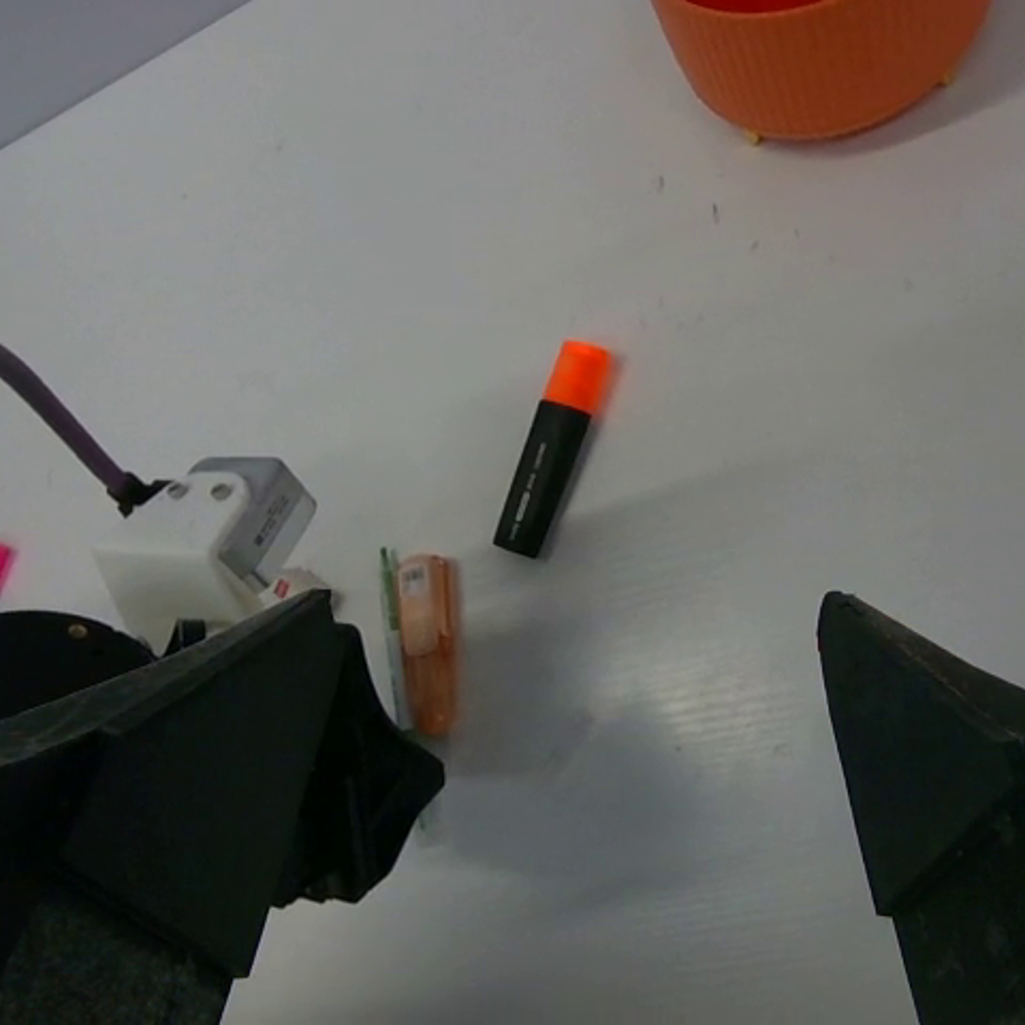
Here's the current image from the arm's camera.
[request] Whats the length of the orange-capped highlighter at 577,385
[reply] 0.10 m
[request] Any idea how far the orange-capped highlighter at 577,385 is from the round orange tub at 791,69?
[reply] 0.16 m
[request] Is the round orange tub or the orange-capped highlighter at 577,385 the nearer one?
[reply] the round orange tub
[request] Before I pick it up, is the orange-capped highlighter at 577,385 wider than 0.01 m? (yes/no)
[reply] yes
